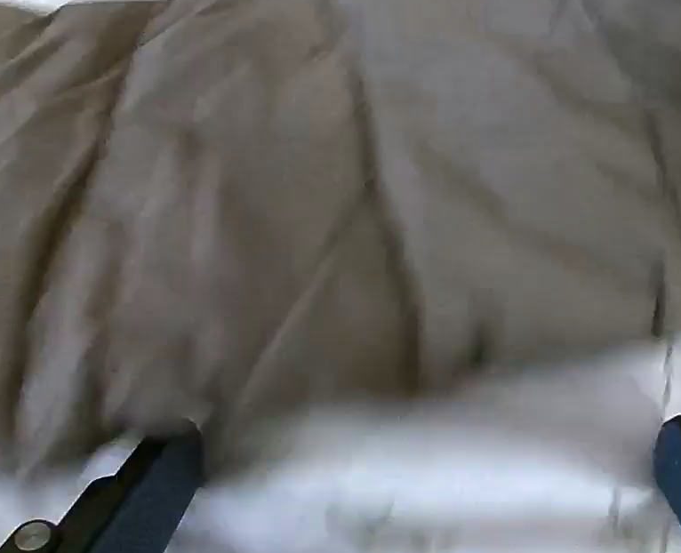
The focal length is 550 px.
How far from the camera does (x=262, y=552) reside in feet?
0.334

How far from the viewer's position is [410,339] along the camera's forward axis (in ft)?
0.392

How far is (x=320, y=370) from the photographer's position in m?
0.117

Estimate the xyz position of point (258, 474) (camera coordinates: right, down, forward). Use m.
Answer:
(-0.018, 0.041, 0.109)

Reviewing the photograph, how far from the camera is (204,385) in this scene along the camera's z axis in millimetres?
117

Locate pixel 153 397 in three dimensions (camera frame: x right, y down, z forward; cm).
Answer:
(-4.2, 2.7, 11.6)

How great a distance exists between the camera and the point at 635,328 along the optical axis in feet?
0.368

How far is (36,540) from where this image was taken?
0.231 ft

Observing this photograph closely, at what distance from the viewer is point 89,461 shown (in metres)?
0.112

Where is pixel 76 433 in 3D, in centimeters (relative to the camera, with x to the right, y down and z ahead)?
(-6.3, 3.6, 11.3)

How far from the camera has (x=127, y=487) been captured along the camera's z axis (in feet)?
0.289

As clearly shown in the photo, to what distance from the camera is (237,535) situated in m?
0.104
